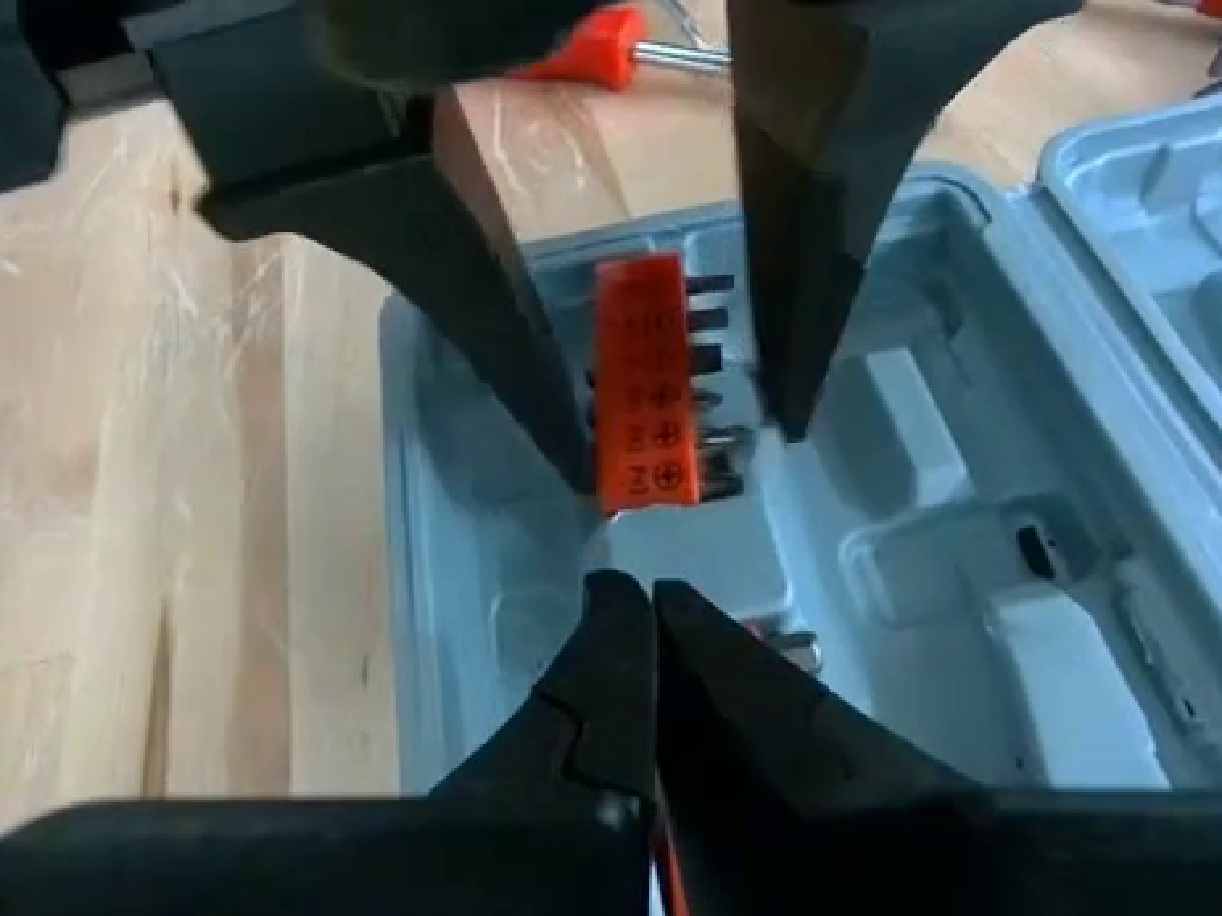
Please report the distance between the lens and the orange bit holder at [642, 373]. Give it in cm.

16.0 centimetres

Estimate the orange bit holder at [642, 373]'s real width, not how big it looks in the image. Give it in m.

0.018 metres

